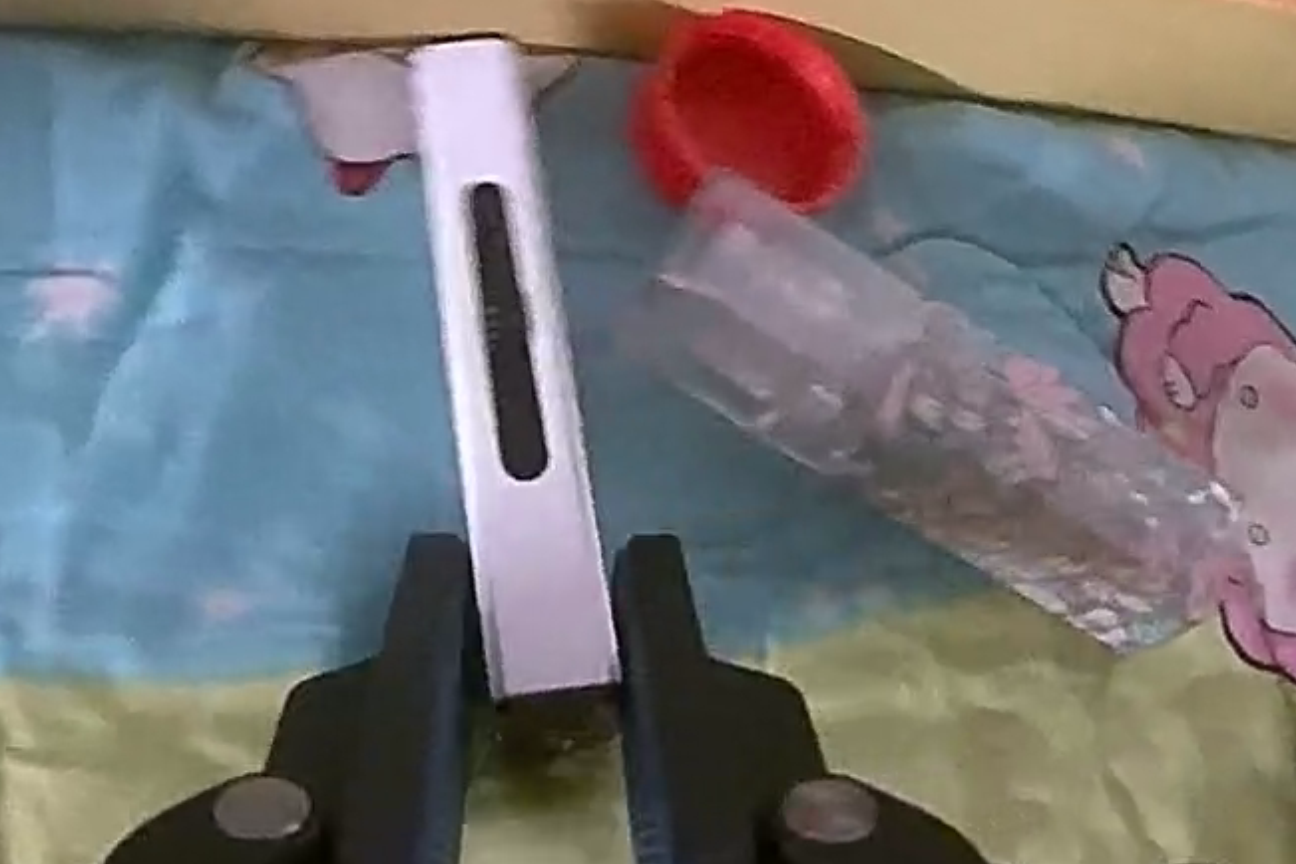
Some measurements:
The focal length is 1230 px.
**Question:** Would the long white lighter make it through a 1.2 inches-wide passage?
[A] Yes
[B] No
**Answer:** [A]

